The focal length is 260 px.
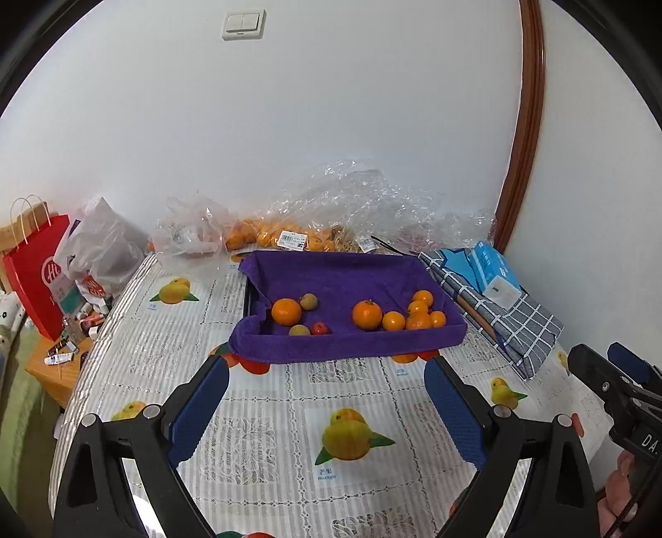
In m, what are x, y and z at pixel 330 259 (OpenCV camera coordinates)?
(0.006, -0.051, 0.478)

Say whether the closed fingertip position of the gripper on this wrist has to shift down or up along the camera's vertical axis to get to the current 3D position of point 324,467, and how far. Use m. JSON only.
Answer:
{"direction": "down", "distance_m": 0.142}

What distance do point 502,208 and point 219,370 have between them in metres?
0.863

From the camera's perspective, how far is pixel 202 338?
31.6 centimetres

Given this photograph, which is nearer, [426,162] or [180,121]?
[180,121]

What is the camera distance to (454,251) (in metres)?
0.544

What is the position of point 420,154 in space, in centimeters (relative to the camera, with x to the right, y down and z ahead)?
(23.7, -33.8, 55.6)

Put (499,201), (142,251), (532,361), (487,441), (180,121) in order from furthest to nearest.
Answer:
(499,201) > (142,251) > (180,121) > (532,361) > (487,441)

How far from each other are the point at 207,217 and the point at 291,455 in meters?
0.356

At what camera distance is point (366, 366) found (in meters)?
0.322

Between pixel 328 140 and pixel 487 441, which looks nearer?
pixel 487 441

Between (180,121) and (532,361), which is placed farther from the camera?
(180,121)

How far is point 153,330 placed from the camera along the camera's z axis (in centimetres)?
30.6

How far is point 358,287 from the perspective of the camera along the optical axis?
45.4 centimetres

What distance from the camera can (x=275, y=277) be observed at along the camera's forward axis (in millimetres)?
440

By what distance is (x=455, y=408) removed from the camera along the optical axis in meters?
0.077

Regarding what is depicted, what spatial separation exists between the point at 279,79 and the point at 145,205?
450mm

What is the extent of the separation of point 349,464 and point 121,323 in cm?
37.5

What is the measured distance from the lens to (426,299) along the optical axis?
1.336 feet

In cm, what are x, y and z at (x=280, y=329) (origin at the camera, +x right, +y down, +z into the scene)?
(-6.5, 5.8, 34.3)

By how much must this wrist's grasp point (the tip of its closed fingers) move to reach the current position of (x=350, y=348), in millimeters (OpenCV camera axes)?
(29, 44, 188)

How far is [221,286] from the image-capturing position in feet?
1.343

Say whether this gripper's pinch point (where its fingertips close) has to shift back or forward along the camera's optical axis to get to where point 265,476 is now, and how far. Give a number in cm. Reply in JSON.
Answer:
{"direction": "forward", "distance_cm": 5.7}

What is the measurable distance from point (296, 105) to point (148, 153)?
0.375 m

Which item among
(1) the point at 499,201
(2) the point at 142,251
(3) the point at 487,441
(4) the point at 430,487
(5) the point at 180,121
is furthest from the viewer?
(1) the point at 499,201

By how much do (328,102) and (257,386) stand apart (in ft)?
1.860

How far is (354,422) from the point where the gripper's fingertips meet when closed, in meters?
0.171
